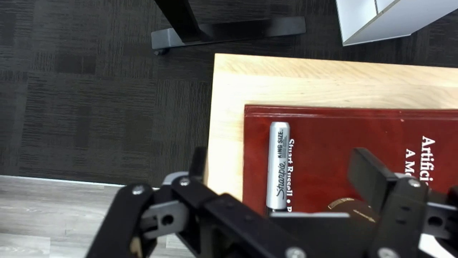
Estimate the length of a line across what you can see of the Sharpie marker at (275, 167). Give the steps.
True size: about 2.1 cm
Edge pixels: (267, 167), (287, 168)
Apparent size = sqrt((287 - 267)^2 + (168 - 167)^2) = 20 px
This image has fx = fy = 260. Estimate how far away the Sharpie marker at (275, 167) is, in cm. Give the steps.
Depth = focal length * true size / apparent size = 260 * 2.1 / 20 = 27.3 cm
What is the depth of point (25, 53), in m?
1.211
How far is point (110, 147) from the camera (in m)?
1.203
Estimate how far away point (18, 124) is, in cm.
121.2
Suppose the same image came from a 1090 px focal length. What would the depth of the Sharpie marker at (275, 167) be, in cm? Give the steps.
Depth = focal length * true size / apparent size = 1090 * 2.1 / 20 = 114.5 cm
